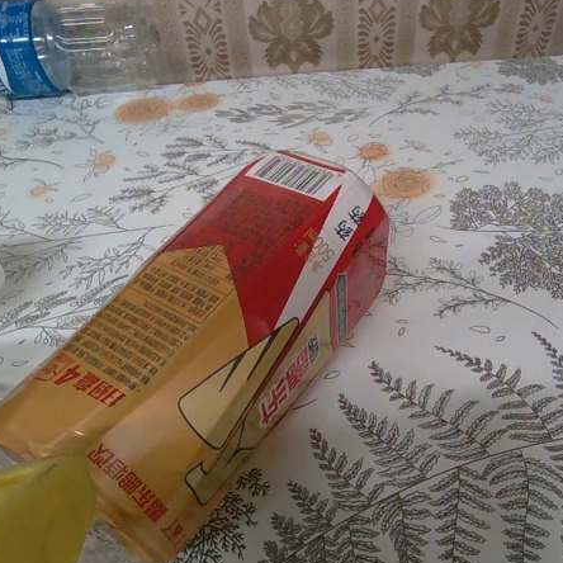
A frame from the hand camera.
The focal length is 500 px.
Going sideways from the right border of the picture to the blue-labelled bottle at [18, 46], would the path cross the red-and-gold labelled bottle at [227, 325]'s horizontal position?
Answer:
yes
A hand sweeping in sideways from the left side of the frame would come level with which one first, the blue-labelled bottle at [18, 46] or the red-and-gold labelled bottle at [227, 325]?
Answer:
the blue-labelled bottle
